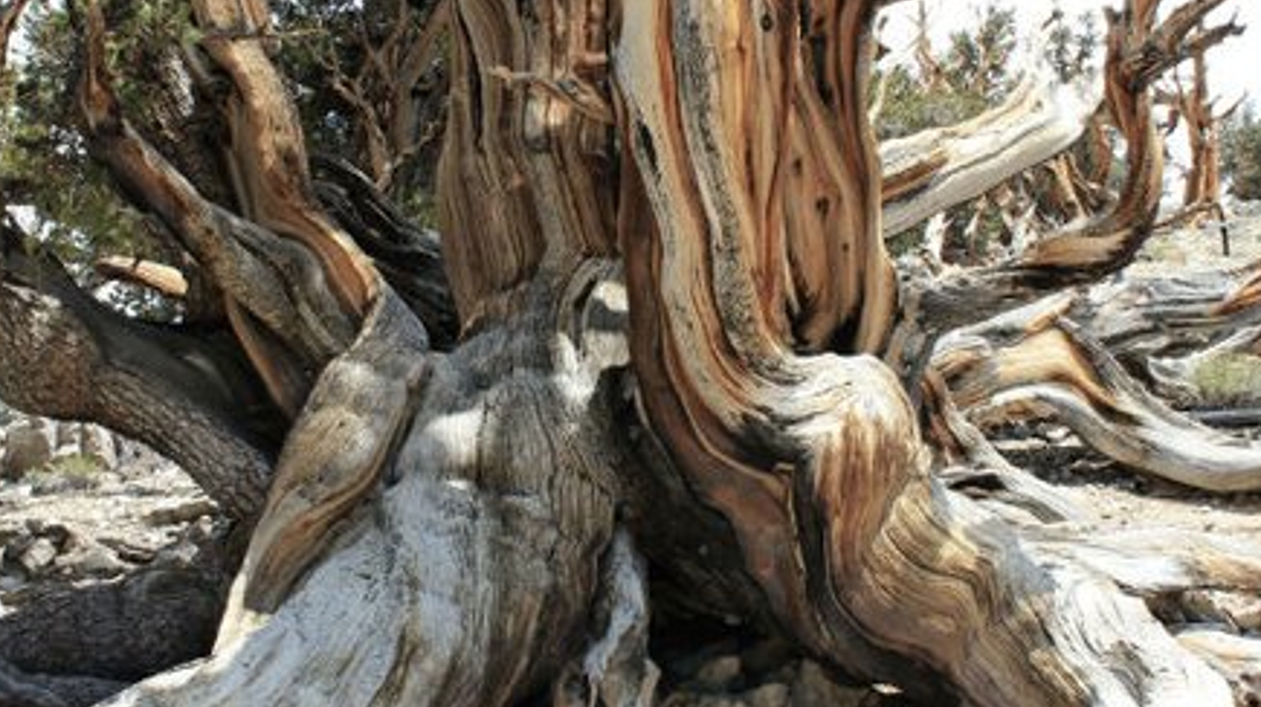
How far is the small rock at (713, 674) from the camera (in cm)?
448.8
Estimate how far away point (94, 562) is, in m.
6.891
